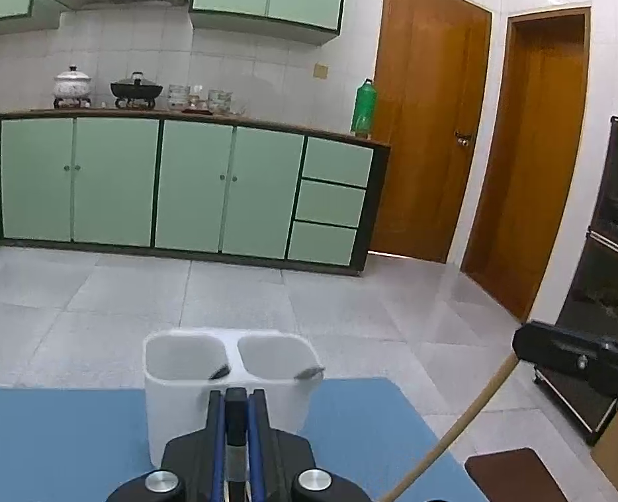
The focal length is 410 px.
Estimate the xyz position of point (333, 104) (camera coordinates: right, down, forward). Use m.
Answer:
(0.182, -0.949, 2.515)

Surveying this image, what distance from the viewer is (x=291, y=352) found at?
0.370 meters

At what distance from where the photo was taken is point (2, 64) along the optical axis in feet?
6.244

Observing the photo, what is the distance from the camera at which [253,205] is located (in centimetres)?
210.0

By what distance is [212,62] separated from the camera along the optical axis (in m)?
2.271

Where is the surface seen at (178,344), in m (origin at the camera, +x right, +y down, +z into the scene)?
(-0.112, 0.081, 0.332)

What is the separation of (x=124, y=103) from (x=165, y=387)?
2173 millimetres

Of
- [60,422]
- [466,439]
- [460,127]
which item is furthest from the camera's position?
[460,127]

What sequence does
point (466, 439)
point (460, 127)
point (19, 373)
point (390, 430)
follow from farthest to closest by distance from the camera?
point (460, 127), point (466, 439), point (19, 373), point (390, 430)

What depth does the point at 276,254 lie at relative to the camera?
7.290 feet

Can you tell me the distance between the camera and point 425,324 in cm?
196.6

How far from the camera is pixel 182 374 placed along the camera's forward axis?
325mm

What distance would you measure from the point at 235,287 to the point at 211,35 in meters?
1.563

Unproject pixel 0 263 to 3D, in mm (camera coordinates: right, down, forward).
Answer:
(-1554, 24, 1632)

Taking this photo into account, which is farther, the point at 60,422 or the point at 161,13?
the point at 161,13

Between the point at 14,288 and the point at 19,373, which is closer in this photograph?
the point at 19,373

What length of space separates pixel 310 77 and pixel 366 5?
661 mm

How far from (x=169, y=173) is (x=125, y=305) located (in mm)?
744

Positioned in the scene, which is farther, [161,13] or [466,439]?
[161,13]

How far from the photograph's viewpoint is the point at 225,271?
2074mm

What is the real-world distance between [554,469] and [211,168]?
6.586 ft

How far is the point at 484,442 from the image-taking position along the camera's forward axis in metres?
1.187

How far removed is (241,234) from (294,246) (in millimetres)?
301
